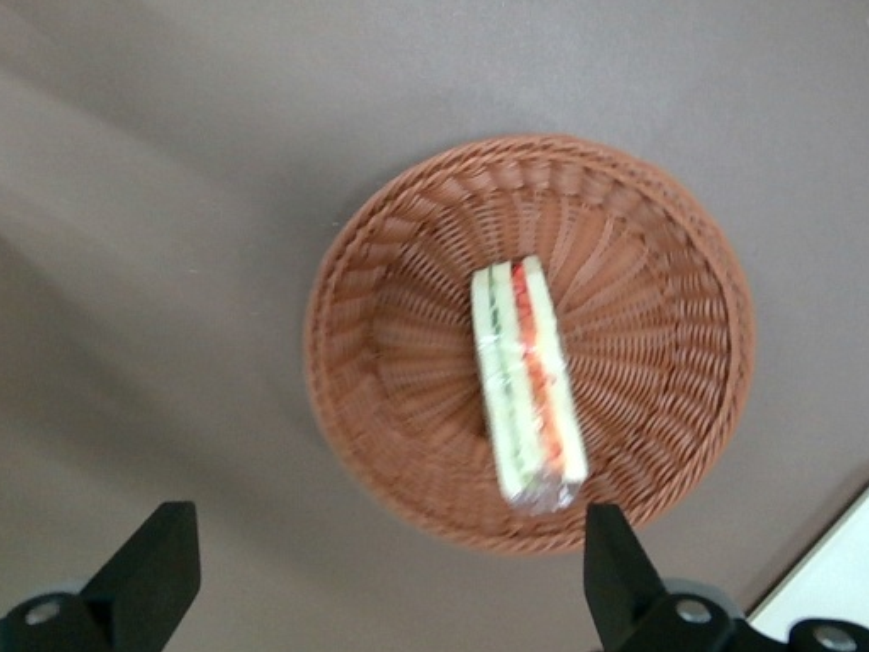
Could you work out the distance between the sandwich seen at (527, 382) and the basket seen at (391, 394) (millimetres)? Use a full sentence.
In the real scene, the sandwich seen at (527, 382) and the basket seen at (391, 394) are separated by 129 millimetres, point to point.
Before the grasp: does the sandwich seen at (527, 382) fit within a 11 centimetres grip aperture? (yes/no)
yes
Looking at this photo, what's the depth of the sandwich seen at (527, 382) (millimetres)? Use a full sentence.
The sandwich seen at (527, 382) is at a depth of 400 millimetres.
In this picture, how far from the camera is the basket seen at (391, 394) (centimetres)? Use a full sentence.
The depth of the basket seen at (391, 394) is 49.1 centimetres.
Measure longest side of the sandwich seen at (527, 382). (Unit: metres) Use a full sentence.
In the real world, the longest dimension of the sandwich seen at (527, 382) is about 0.161 metres.
